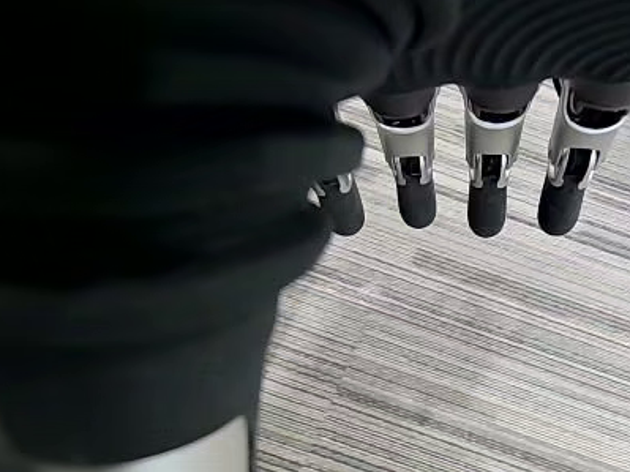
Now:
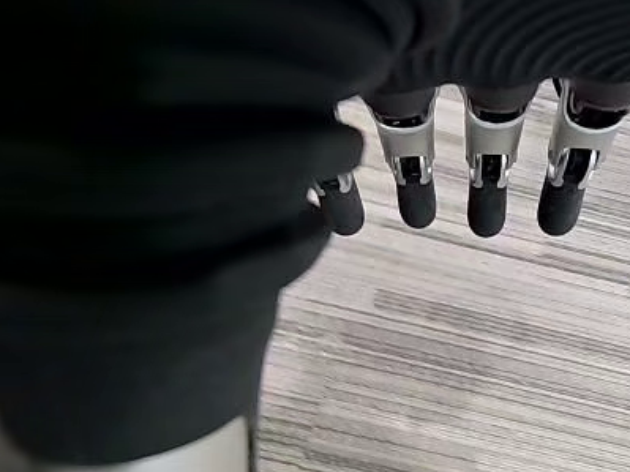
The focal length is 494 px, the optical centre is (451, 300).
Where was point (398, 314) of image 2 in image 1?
[434, 274]
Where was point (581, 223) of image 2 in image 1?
[623, 206]
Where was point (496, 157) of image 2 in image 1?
on the gripper
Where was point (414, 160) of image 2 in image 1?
on the gripper
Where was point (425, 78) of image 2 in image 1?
on the gripper
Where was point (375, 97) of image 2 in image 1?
on the gripper
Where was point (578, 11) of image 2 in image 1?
on the gripper
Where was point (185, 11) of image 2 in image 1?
on the gripper
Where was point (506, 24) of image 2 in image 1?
on the gripper
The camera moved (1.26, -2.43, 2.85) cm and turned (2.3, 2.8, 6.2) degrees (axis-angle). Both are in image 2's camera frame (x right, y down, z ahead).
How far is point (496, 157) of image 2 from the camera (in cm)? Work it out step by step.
In image 1: it moves with the camera, so can't triangulate
Depth by eye ≈ 16.3 cm
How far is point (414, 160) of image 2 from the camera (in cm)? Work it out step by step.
In image 1: it moves with the camera, so can't triangulate
Depth by eye ≈ 15.8 cm
